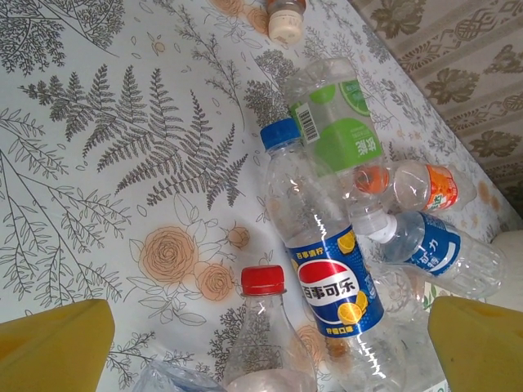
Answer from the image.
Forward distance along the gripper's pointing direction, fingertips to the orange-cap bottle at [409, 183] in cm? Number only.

23.7

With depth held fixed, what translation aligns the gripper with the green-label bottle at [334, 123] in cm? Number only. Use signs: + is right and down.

(5.7, -0.9)

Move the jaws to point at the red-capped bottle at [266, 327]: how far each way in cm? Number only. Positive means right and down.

(-0.1, 10.1)

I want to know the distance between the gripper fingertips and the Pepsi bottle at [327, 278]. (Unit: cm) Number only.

15.2

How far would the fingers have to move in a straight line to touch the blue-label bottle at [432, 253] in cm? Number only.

27.4

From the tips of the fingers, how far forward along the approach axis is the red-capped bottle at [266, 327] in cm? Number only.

8.5

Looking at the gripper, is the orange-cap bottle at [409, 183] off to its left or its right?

right

